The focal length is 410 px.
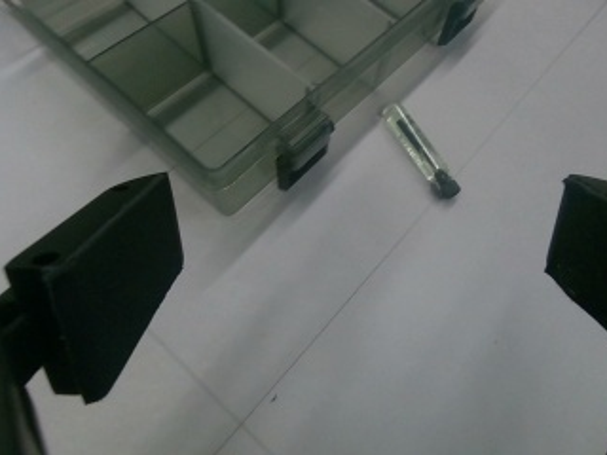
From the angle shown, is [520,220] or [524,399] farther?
[520,220]

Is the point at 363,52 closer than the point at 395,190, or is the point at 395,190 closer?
the point at 363,52

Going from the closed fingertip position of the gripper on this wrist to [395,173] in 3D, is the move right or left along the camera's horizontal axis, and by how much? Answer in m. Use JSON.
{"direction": "right", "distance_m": 0.028}

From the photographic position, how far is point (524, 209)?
0.18m

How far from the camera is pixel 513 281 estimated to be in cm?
16.7

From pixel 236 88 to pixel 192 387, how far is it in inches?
5.05

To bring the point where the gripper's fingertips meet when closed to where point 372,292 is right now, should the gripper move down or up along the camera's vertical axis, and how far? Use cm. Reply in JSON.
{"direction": "down", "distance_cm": 3.1}

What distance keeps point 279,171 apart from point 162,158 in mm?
56

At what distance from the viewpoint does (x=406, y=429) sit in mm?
145

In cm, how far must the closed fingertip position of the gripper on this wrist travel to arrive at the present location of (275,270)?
6.7

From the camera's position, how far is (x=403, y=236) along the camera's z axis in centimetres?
17.3

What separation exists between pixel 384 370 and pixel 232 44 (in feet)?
0.46

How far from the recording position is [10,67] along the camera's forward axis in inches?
7.80

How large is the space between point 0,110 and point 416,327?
0.20m

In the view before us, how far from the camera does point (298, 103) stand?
0.15 metres

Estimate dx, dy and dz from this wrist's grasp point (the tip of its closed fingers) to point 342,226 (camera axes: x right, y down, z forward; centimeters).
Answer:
(0.3, 0.4, 6.7)

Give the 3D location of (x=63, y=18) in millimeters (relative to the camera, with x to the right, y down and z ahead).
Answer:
(-115, -101, 207)

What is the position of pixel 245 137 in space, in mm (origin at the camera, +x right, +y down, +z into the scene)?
(-25, -40, 187)

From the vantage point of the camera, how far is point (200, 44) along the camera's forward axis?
18.4cm

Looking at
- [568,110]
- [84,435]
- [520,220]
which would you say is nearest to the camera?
[84,435]

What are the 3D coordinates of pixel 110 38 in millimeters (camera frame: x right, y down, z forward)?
(-92, -91, 205)

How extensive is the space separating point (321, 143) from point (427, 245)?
0.06 m

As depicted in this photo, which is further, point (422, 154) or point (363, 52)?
point (422, 154)

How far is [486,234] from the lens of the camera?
6.87 inches

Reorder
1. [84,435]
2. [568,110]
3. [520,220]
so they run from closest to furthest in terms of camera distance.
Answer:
1. [84,435]
2. [520,220]
3. [568,110]

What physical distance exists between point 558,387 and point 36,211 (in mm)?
217

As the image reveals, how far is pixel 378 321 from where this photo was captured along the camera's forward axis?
16.0 cm
